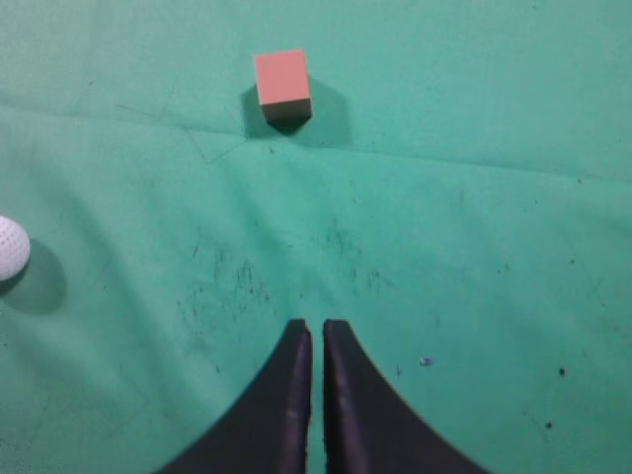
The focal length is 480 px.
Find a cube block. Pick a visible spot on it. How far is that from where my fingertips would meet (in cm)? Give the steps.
Where the fingertips would meet: pixel (313, 320), depth ~ 12.1 cm
Cube block: pixel (281, 71), depth ~ 29.8 cm
Forward = object depth - fingertip depth = 29.8 - 12.1 = 17.7 cm
Right of the fingertips ~ -2.1 cm
Down from the fingertips ~ -11.6 cm
Straight-line distance = sqrt(forward**2 + right**2 + down**2) = sqrt(17.7**2 + (-2.1)**2 + (-11.6)**2) = 21.3 cm
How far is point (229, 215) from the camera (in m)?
0.32
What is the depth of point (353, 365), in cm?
9.2
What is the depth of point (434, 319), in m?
0.30
